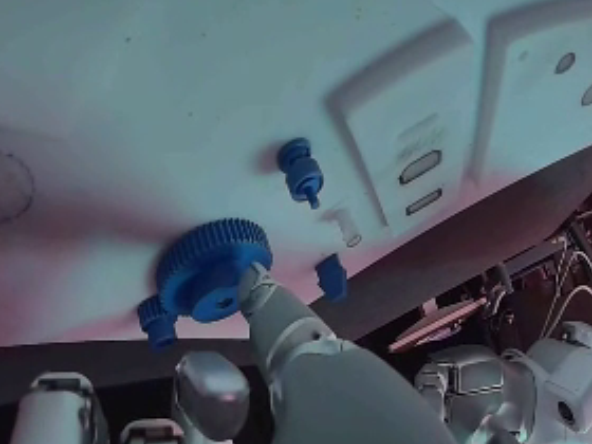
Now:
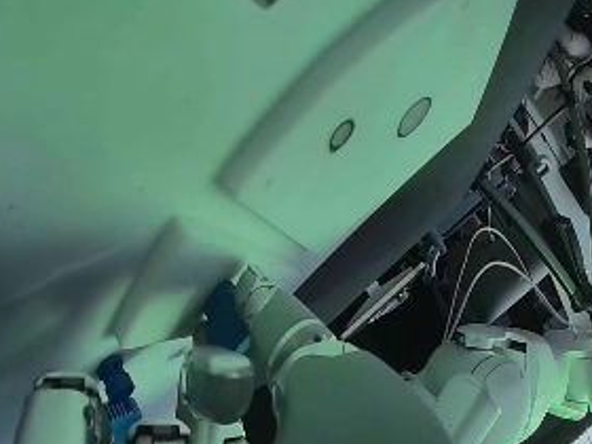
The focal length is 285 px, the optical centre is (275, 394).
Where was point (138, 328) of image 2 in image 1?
[372, 108]
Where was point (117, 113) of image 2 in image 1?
out of view
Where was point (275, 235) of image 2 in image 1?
[473, 131]
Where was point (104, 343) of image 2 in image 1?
[319, 110]
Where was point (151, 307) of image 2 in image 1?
[398, 92]
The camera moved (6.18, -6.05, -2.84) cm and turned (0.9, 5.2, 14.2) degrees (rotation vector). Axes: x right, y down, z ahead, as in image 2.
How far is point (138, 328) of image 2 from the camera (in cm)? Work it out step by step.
In image 1: (372, 108)
Lens distortion: too large to triangulate
Depth ≈ 10.7 cm
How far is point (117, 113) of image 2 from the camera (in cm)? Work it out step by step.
In image 1: out of view, so can't triangulate
Depth ≈ 4.5 cm
